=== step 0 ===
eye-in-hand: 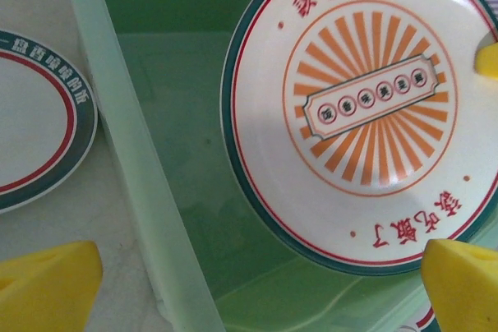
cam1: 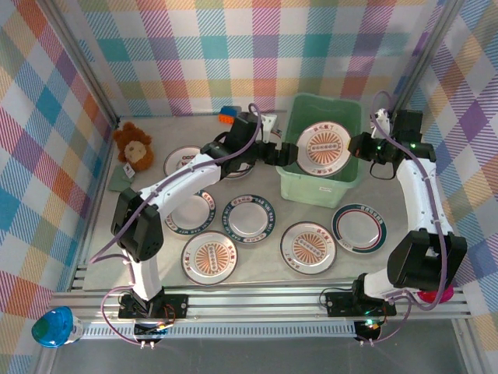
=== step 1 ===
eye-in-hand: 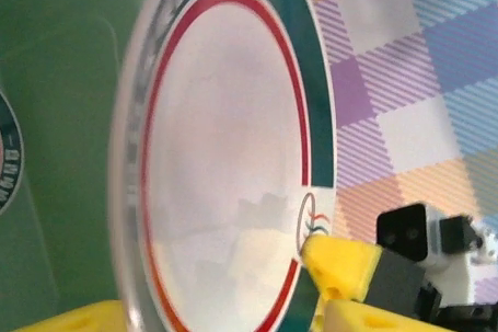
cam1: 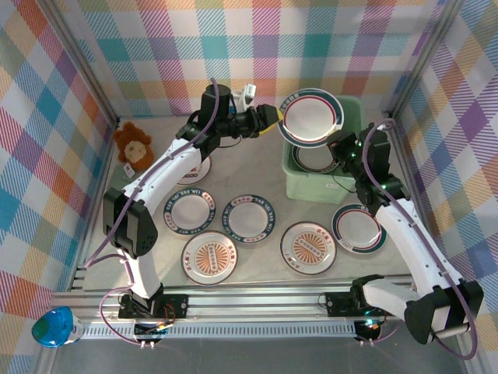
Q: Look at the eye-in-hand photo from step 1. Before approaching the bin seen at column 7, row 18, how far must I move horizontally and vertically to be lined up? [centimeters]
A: 21.5 centimeters to the left, 1.2 centimeters up
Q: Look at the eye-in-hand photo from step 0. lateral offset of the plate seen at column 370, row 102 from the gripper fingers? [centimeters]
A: 6.4 centimeters to the right
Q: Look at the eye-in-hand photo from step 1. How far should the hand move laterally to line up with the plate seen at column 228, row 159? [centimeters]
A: 0.2 centimeters to the right
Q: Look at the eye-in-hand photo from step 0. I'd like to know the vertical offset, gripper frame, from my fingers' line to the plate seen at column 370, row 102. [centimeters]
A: 0.9 centimeters up
